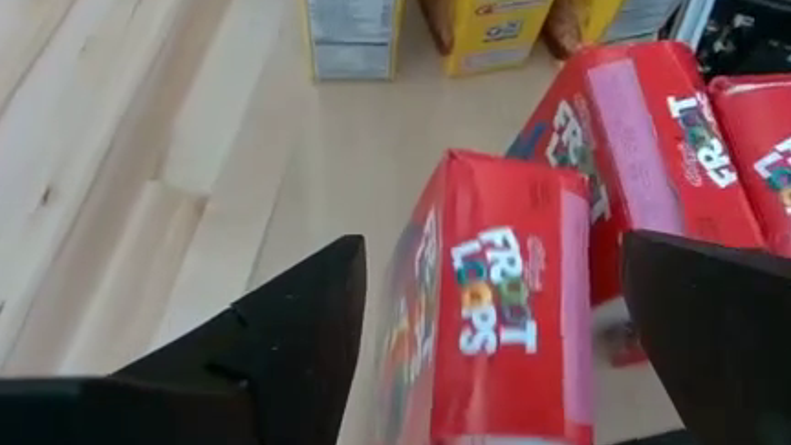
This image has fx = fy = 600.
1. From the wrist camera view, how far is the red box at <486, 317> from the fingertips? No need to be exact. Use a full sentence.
Right now, the red box at <486, 317> is 3 cm from the gripper tips.
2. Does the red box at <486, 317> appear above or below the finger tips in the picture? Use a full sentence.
The red box at <486, 317> appears below the finger tips in the picture.
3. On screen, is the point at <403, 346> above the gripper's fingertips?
No.
